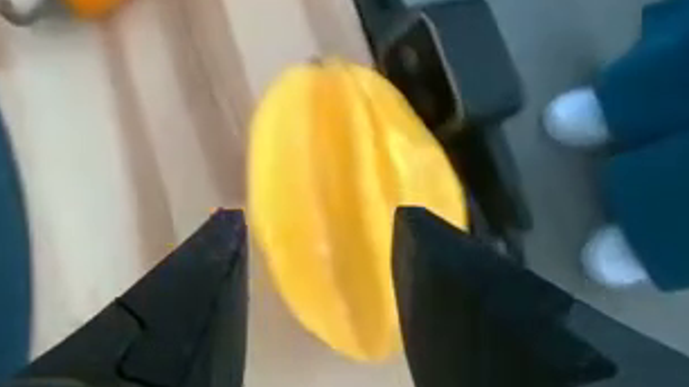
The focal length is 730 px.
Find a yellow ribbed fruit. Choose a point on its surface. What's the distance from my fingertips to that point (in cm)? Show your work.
Where the fingertips would meet: at (319, 243), depth: about 11.0 cm
Yellow ribbed fruit: at (347, 163), depth: about 23.6 cm
Forward = object depth - fingertip depth = 23.6 - 11.0 = 12.6 cm
Right of the fingertips: about 2.1 cm
Down from the fingertips: about -0.4 cm
Total distance = sqrt(forward^2 + right^2 + down^2) = sqrt(12.6^2 + 2.1^2 + (-0.4)^2) = 12.8 cm
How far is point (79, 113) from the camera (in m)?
0.28
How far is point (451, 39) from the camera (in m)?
0.26
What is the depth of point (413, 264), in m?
0.09
